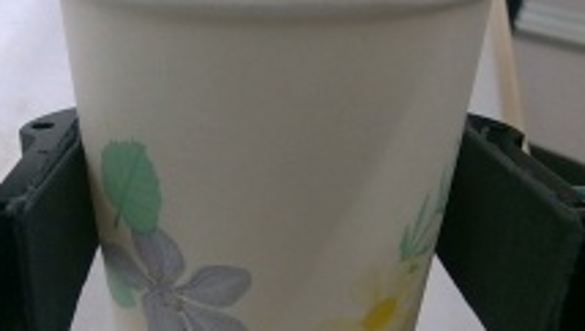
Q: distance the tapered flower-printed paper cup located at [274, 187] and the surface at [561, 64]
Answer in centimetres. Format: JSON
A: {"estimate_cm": 124.1}
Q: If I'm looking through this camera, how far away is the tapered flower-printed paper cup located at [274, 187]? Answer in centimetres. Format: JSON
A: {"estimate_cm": 6.8}
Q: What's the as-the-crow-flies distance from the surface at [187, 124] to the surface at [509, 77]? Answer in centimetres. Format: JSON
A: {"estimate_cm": 19.2}
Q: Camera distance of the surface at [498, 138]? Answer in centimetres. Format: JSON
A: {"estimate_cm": 9.5}
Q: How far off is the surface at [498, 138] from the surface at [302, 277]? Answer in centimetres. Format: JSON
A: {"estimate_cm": 4.0}
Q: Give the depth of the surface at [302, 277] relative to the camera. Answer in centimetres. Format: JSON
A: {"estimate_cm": 7.6}
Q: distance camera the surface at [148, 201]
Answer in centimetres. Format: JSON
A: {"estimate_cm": 7.4}
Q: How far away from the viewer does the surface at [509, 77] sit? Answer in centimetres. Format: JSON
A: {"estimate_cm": 23.2}
